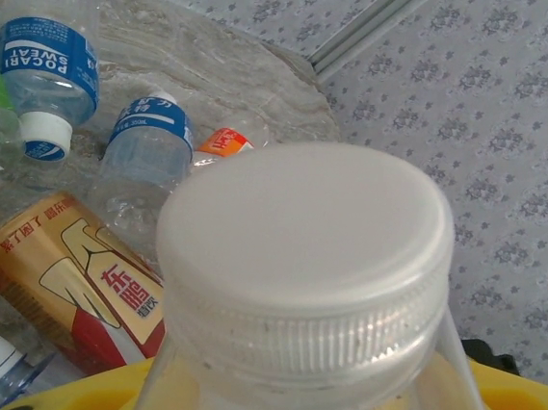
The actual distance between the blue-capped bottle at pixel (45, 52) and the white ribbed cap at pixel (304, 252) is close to 281 mm.
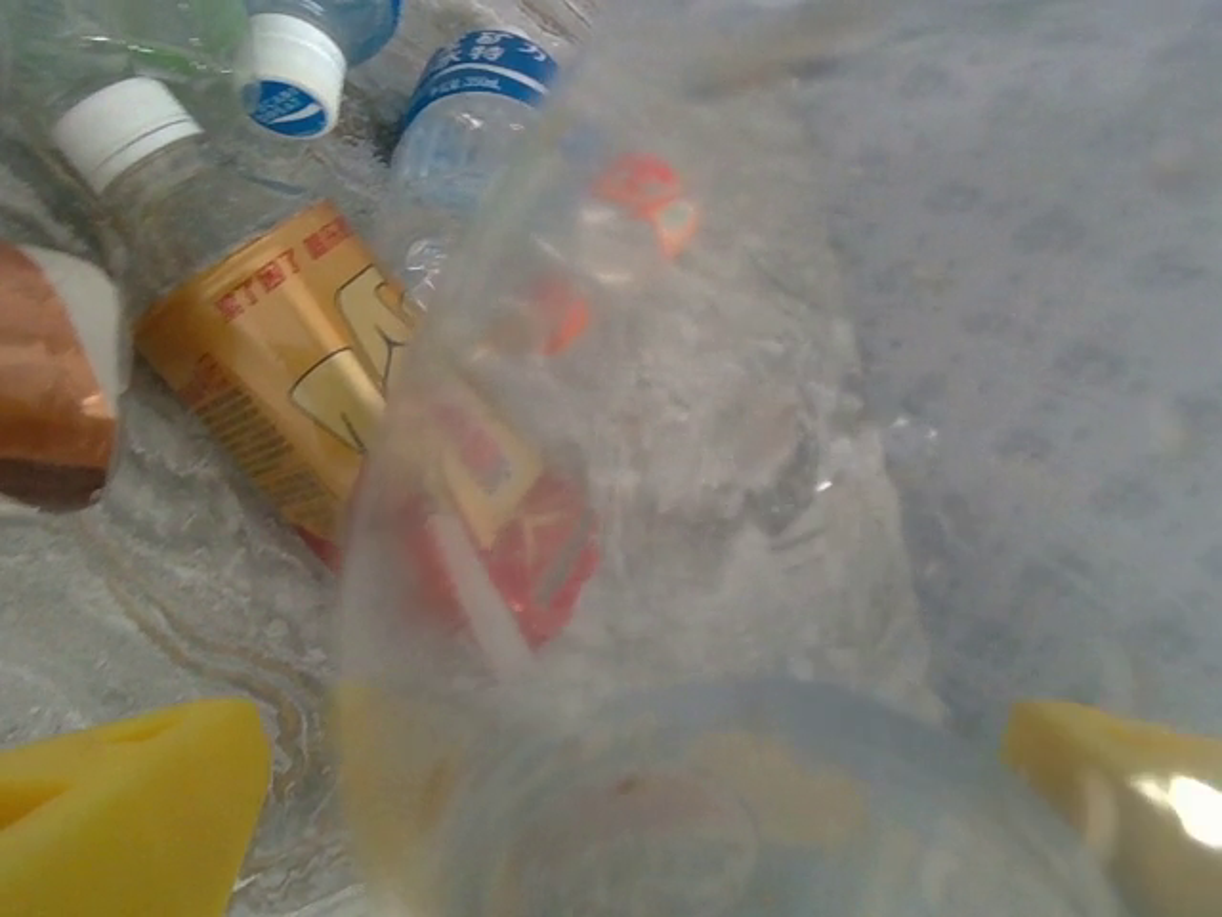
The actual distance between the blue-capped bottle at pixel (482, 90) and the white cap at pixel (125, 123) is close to 120 mm.
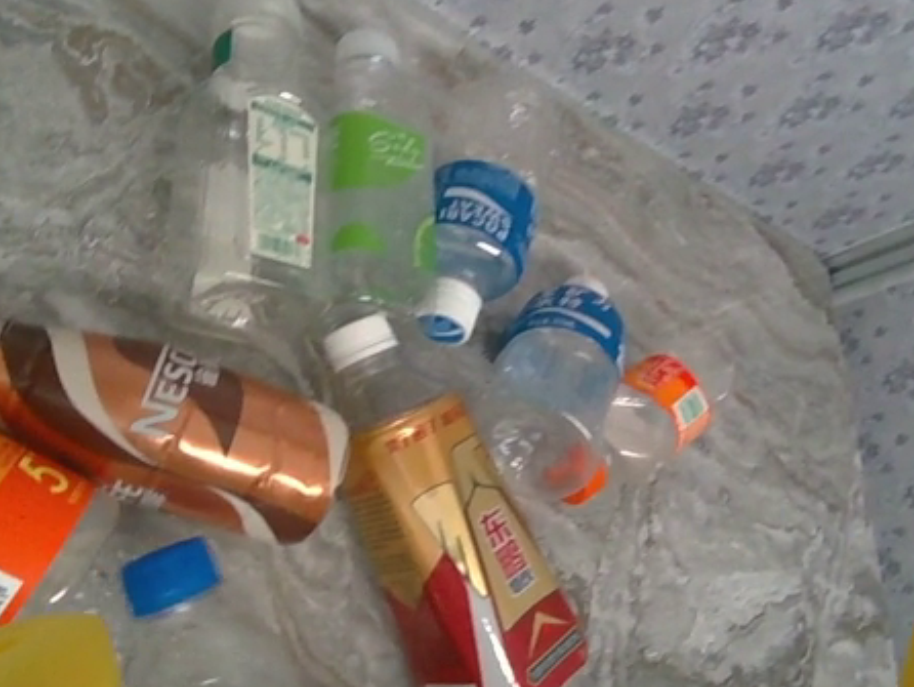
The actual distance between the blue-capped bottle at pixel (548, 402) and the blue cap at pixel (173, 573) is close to 181 mm.
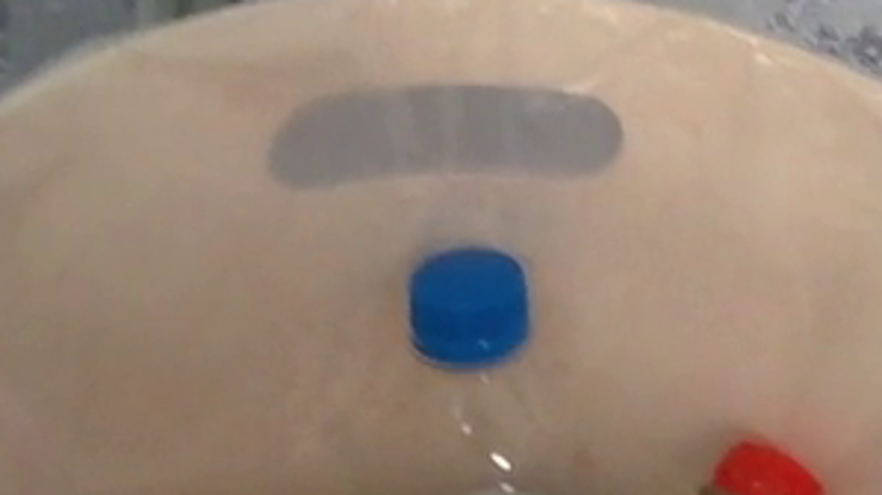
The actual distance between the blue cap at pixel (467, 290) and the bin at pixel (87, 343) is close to 90 mm.
